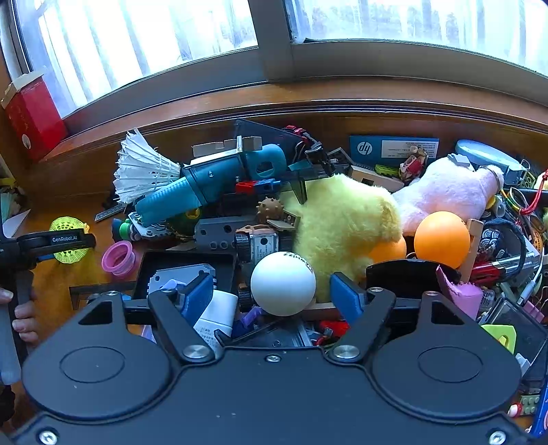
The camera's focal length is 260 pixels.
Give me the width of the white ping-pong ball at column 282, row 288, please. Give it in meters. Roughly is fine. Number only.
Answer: 0.04
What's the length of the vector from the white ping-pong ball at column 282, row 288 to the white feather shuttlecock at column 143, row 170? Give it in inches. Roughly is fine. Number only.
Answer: 6
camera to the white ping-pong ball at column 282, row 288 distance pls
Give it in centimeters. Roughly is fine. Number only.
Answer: 14
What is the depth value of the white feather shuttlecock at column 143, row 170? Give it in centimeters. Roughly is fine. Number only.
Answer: 21
